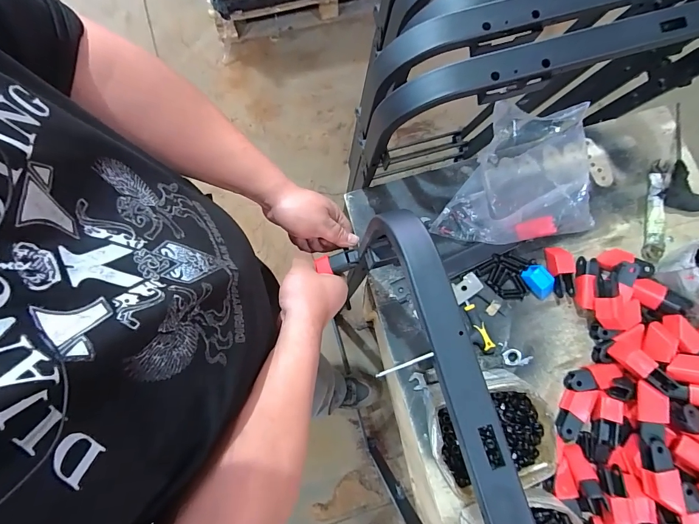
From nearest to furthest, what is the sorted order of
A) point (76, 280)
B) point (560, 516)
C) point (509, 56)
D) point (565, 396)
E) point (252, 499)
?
point (76, 280) < point (252, 499) < point (509, 56) < point (560, 516) < point (565, 396)

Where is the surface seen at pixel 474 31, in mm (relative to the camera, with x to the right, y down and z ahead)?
(121, -224, 337)

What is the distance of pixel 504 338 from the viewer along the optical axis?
0.578 m

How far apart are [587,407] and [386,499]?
3.251ft

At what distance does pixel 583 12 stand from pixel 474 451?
0.426m

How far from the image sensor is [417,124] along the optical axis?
1536 millimetres

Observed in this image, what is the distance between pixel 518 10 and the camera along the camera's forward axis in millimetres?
341

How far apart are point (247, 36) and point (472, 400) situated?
1.925 meters

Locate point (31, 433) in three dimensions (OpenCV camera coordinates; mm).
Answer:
(-145, 78, 158)

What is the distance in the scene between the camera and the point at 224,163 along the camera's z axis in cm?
39.7

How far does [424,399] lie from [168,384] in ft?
1.391

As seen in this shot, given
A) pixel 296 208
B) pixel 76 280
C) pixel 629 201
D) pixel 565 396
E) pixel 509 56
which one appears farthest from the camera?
pixel 629 201

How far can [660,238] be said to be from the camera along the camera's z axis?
596 millimetres

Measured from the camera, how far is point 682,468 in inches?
19.55

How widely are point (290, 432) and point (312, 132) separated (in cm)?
140.3

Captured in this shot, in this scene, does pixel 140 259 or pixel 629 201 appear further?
pixel 629 201

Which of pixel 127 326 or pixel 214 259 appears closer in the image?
pixel 127 326

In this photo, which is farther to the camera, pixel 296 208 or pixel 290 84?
pixel 290 84

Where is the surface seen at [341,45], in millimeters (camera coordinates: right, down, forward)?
(-39, -1027, 1646)

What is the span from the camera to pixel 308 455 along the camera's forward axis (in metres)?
1.264

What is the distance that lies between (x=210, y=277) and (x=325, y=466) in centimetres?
122.9

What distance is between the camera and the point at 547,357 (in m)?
0.577

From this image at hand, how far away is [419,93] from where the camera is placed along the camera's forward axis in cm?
33.3
